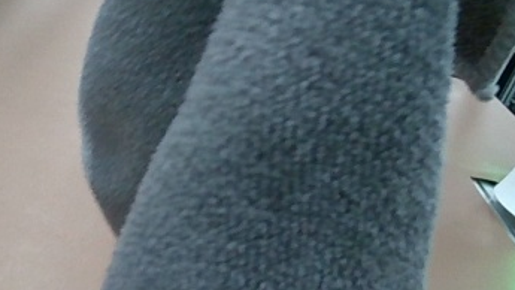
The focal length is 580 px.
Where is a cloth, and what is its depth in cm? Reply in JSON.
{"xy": [278, 44], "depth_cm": 9.8}
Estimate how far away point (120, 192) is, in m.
0.145
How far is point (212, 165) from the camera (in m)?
0.105
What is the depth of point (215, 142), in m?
0.105
